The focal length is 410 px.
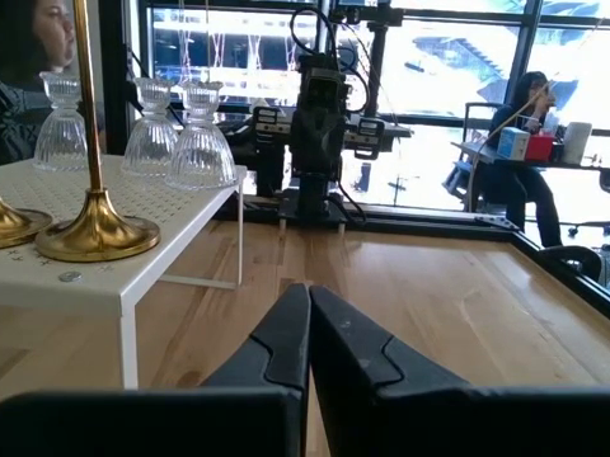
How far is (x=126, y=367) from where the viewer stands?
188 millimetres

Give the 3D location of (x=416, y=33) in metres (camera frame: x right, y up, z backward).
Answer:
(0.831, 1.472, -3.167)

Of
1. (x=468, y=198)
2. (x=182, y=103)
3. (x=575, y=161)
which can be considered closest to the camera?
(x=182, y=103)

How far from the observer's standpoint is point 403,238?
29.51 inches

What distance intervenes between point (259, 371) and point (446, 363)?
1.292 feet

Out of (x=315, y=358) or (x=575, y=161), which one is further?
(x=575, y=161)

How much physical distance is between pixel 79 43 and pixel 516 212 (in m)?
3.059

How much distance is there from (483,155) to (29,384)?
2472mm

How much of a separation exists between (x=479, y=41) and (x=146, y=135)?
11.162 feet

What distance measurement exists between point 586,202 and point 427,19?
1.979m

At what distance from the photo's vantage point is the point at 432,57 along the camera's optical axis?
10.572 feet

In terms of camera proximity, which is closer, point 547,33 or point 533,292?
point 533,292

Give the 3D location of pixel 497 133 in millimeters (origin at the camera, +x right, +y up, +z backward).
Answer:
(1082, 535, -2406)

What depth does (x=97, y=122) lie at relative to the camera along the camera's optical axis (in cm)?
20.4

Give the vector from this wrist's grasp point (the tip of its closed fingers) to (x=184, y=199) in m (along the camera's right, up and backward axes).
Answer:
(-0.098, 0.042, -0.213)

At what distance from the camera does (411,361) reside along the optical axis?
0.067 meters

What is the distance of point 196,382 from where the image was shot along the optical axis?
34.9 cm

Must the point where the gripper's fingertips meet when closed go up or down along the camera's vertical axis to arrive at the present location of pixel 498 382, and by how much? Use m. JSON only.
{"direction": "down", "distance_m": 0.123}

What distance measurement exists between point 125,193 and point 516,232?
70.0cm

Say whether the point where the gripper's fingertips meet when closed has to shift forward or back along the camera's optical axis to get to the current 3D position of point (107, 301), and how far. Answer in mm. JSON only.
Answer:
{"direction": "forward", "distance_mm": 66}

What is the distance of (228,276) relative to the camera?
1.798ft

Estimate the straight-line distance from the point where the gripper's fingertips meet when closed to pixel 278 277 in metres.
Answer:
0.452

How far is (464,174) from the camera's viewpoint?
294.2cm

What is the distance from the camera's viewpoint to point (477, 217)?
84.5cm

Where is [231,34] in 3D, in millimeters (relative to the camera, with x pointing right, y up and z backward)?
(-587, 1546, -3244)

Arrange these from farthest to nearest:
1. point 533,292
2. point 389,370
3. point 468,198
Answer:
point 468,198
point 533,292
point 389,370

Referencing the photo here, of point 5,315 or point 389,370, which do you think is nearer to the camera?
point 389,370
